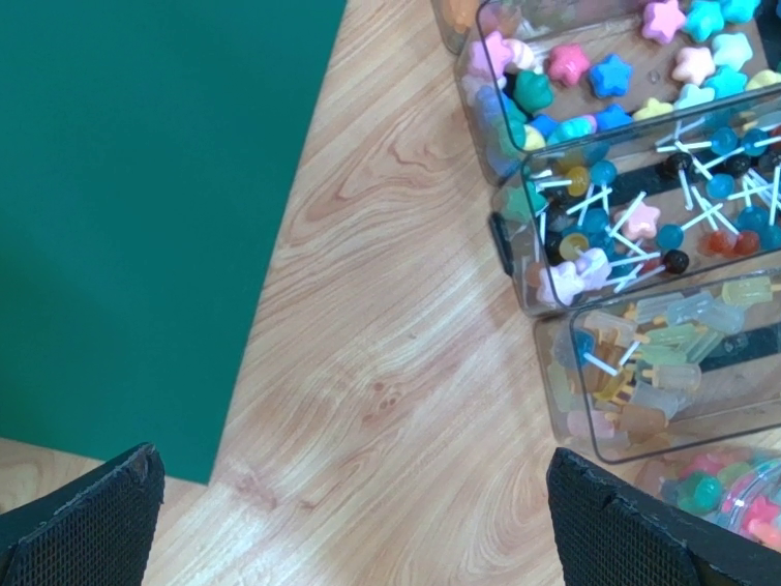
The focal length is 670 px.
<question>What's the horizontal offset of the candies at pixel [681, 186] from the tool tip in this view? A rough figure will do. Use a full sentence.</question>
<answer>The lateral move that lines the hand up with the candies at pixel [681, 186] is 0.18 m right.</answer>
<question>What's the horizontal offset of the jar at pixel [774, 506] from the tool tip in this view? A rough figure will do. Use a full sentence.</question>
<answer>Laterally, the jar at pixel [774, 506] lies away from the gripper tips by 0.18 m right.</answer>
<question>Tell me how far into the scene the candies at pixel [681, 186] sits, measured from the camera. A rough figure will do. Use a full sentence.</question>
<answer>Seen from the camera, the candies at pixel [681, 186] lie at a depth of 0.38 m.</answer>
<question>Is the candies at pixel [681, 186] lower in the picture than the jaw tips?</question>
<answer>No.</answer>
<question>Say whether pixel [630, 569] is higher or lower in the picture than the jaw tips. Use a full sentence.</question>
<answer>In the picture, pixel [630, 569] appears lower than the jaw tips.</answer>
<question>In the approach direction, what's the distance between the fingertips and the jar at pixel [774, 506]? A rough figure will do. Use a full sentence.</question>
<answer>The forward distance from the fingertips along the tool axis to the jar at pixel [774, 506] is 0.07 m.</answer>
